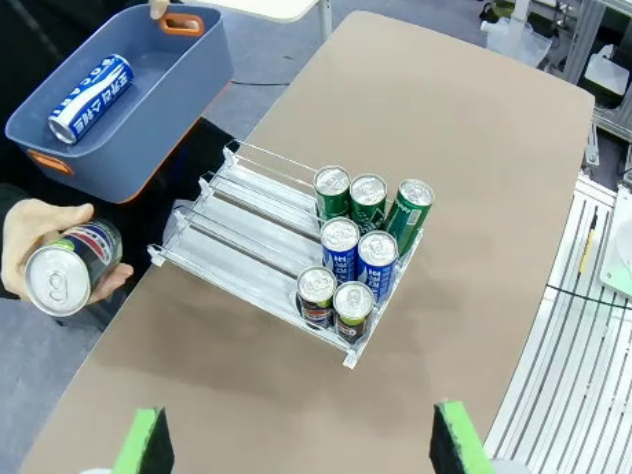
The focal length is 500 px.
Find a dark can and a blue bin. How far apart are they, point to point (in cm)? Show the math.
Dark can: at (353, 298), depth: about 62.2 cm
Blue bin: at (182, 66), depth: about 55.4 cm
Difference in the image plane: about 35.0 cm
Depth difference = 62.2 - 55.4 = 6.8 cm
Total distance = sqrt(difference in the image plane^2 + depth difference^2) = sqrt(35.0^2 + 6.8^2) = 35.7 cm
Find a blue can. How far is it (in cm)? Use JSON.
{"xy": [105, 83], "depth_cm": 61.1}
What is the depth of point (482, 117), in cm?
89.6
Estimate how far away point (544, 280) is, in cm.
74.1
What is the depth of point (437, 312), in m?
0.735
